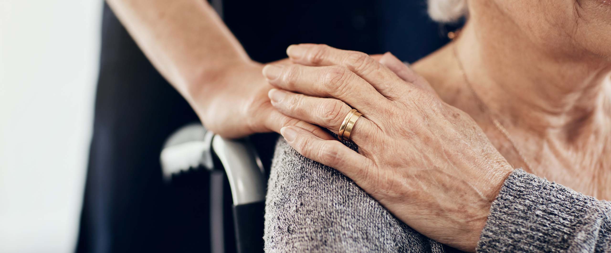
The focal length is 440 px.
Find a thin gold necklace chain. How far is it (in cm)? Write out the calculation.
Position in the image: (490, 112)
Edges: (452, 46), (531, 172)
Size in the image = √((531 - 452)² + (172 - 46)²) = 149 px
Physical size ≈ 10.5 cm
Depth = focal length · physical size / size in the image = 440 · 10.5 / 149 = 31.0 cm
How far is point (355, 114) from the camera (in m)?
0.22
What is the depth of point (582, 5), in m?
0.24
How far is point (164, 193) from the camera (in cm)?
34.2
